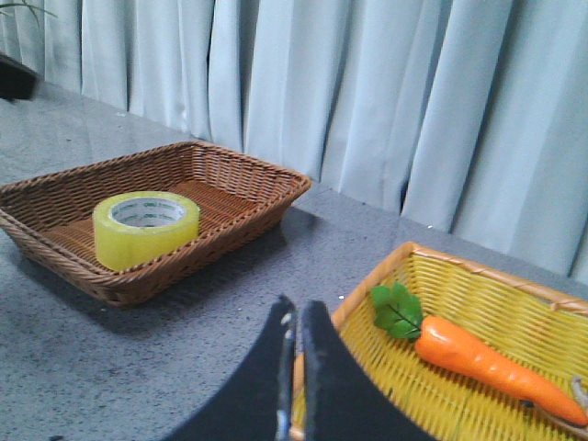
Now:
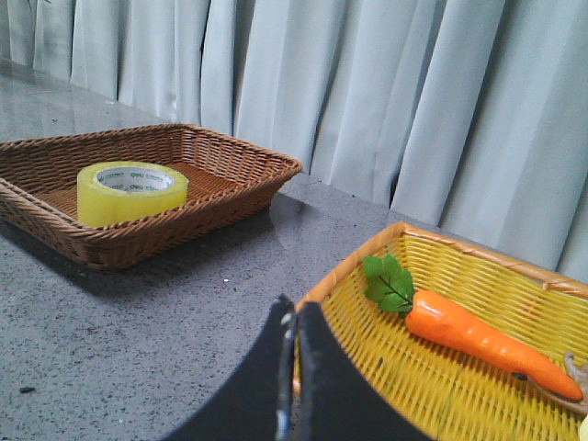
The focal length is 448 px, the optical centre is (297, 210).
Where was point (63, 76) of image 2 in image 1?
[75, 89]
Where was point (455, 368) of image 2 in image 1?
[463, 395]
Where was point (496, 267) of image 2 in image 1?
[505, 288]
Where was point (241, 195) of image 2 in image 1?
[251, 221]
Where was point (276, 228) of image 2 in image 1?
[287, 246]
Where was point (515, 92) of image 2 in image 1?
[523, 98]
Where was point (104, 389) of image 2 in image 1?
[127, 433]
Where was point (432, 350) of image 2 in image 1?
[441, 376]
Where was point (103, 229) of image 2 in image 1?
[119, 273]
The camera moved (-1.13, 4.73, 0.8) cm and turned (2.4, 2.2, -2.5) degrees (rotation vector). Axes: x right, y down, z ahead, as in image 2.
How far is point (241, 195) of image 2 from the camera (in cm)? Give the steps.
Same point in image 1: (251, 221)
Lens distortion: small
With the camera's turn undone = (251, 221) rotated by (-2.4, -2.2, 2.5) degrees = (233, 237)
Disparity in y = 237 − 195 = 42 px
Pixels from centre = 237 − 210 = 27 px
Depth = (focal length × move down − pixels from centre × move ahead) / disparity = (448 × 4.73 − 27 × 0.8) / 42 = (2119.04 − 21.6) / 42 = 2097.44 / 42 = 49.9 cm
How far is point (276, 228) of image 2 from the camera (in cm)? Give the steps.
Same point in image 1: (287, 246)
Lens distortion: small
With the camera's turn undone = (287, 246) rotated by (-2.4, -2.2, 2.5) degrees = (268, 264)
Disparity in y = 264 − 228 = 36 px
Pixels from centre = 264 − 210 = 54 px
Depth = (focal length × move down − pixels from centre × move ahead) / disparity = (448 × 4.73 − 54 × 0.8) / 36 = (2119.04 − 43.2) / 36 = 2075.84 / 36 = 57.7 cm
